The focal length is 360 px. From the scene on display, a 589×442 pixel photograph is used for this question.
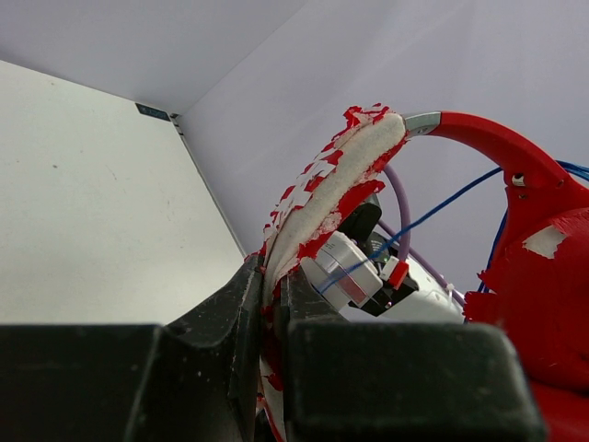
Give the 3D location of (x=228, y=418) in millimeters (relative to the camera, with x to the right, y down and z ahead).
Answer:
(-12, 38, 70)

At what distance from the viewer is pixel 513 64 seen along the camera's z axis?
700 mm

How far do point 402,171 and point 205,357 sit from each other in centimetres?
80.6

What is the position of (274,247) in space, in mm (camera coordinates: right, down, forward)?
(-4, 8, 123)

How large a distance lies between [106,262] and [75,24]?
430mm

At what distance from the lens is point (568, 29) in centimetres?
66.0

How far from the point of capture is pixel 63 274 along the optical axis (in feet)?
1.682

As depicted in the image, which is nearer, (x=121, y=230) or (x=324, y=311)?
(x=324, y=311)

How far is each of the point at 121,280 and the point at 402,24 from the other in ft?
2.525

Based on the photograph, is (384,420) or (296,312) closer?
(384,420)

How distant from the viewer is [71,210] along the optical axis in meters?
0.579

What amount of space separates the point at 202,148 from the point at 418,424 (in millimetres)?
1048

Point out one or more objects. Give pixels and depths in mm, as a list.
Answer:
- padded headband (322, 198): 121 mm

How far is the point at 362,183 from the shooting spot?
0.410ft

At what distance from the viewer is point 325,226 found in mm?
123

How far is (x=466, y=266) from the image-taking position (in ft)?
2.460

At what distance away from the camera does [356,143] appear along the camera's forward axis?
123 mm

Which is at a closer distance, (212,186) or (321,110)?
(321,110)
